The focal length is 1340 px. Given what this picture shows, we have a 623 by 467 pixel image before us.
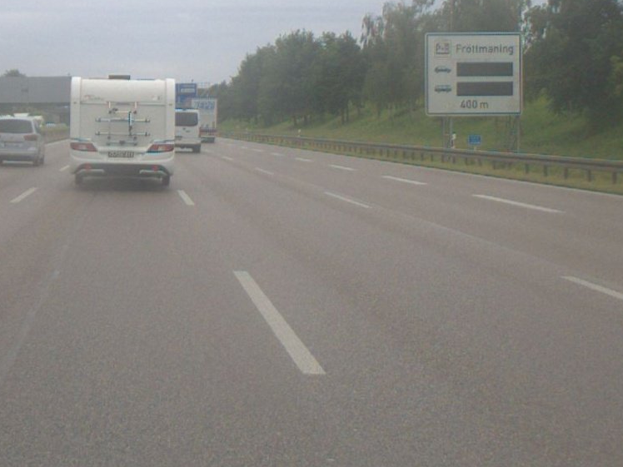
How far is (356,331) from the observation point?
1014 centimetres

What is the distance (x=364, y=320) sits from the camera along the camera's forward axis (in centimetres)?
1096

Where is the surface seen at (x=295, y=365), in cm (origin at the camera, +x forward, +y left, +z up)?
(883, 11, -81)

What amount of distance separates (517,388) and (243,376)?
1.64 meters

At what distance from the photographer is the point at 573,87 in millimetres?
74042

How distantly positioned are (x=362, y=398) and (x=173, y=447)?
63.5 inches

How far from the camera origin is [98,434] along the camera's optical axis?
6675 millimetres

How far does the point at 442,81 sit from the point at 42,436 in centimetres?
5649

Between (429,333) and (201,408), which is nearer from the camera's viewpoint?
(201,408)

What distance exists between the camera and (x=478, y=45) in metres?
62.3

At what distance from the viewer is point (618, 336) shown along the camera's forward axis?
10568mm

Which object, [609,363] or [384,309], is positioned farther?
[384,309]

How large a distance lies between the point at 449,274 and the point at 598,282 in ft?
4.87

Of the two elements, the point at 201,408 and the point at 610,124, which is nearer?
the point at 201,408

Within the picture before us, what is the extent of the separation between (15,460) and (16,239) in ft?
38.5

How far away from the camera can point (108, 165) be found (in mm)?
29614

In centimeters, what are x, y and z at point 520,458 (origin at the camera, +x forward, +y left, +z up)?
(647, -95, -98)

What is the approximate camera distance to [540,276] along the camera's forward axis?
1469 cm

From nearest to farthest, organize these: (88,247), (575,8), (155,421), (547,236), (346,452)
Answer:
(346,452)
(155,421)
(88,247)
(547,236)
(575,8)

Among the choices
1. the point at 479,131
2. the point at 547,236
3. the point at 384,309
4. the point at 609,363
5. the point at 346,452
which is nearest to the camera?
the point at 346,452

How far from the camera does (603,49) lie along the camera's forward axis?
68.5 meters

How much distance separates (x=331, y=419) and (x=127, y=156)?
2309cm

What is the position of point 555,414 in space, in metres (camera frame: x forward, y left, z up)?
(7.62, -1.31, -0.93)
